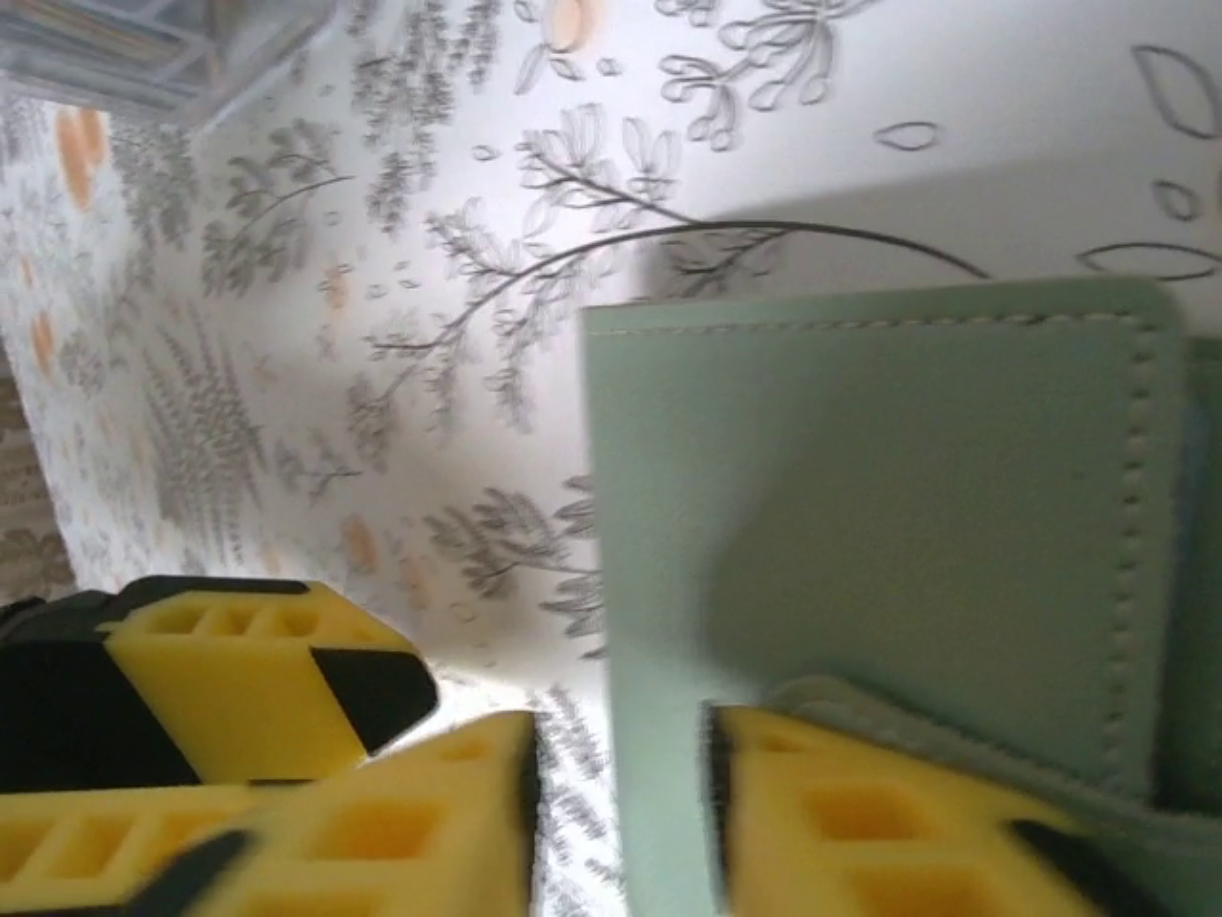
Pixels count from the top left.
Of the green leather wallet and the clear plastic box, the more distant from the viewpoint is the clear plastic box.
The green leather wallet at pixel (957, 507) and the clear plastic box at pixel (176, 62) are 19.7 cm apart.
